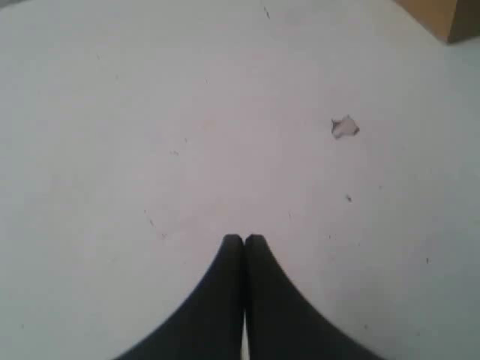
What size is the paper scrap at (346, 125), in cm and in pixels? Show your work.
Real span ≈ 1.9 cm
Endpoints: (331, 129), (356, 123)
Span in pixels = √((356 - 331)² + (129 - 123)²) = 26 px
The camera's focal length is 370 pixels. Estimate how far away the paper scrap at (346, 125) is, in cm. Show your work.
Depth = focal length × real span / span in pixels = 370 × 1.9 / 26 = 27.0 cm
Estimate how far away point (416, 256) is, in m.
0.21
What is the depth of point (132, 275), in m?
0.24
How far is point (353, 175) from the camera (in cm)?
25.0
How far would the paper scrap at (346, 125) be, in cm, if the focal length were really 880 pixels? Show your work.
Depth = focal length × real span / span in pixels = 880 × 1.9 / 26 = 64.3 cm
